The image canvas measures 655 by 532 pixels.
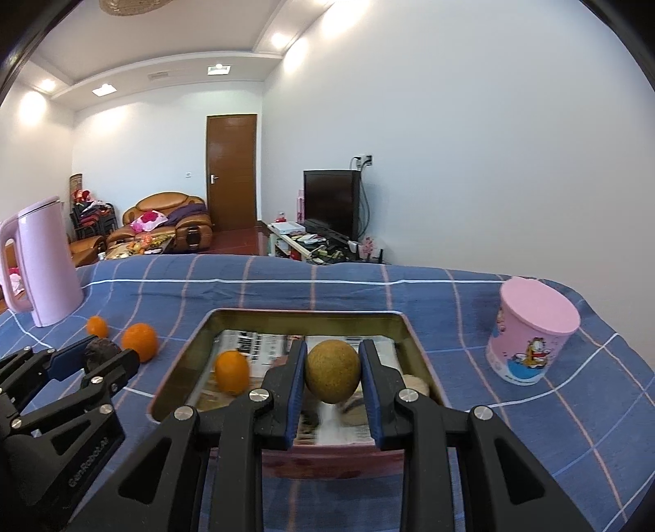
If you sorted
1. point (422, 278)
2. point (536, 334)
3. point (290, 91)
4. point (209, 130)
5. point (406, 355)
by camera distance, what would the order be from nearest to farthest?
point (536, 334)
point (406, 355)
point (422, 278)
point (290, 91)
point (209, 130)

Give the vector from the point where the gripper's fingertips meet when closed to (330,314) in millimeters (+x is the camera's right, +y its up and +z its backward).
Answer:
(-1, 3, -126)

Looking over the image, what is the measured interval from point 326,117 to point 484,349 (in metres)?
2.218

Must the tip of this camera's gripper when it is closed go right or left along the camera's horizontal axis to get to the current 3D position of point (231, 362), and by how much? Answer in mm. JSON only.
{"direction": "left", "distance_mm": 87}

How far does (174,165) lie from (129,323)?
423.0 cm

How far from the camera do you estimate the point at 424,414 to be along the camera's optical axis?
67 millimetres

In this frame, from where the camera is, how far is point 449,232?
3.561 feet

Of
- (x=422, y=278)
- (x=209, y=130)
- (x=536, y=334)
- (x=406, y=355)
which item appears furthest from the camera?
(x=209, y=130)

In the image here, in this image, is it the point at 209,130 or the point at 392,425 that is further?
the point at 209,130

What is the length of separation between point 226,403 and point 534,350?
28.9cm

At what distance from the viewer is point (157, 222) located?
9.058 feet

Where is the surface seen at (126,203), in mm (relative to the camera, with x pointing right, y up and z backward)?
(-3365, 1298, -2979)

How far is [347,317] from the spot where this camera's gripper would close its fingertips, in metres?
0.129

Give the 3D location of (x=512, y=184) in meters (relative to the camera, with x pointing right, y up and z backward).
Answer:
(0.712, 0.381, -0.738)

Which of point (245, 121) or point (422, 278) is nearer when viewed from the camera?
point (422, 278)

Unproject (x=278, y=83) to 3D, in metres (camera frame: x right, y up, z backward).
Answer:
(-0.758, 2.876, -2.757)

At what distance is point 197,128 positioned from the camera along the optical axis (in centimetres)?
319.5

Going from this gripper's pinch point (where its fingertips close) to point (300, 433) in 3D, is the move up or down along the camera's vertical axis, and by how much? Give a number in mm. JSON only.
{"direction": "down", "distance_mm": 80}

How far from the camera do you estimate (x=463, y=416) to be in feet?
0.225

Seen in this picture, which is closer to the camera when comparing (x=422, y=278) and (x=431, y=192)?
(x=422, y=278)

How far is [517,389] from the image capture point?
192mm

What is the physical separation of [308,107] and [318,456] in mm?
2751

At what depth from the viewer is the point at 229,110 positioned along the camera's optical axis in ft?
10.947

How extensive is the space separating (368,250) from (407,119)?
2.665ft

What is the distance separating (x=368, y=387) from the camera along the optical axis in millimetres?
90

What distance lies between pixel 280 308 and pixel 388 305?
128 mm

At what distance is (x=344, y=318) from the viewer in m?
0.258
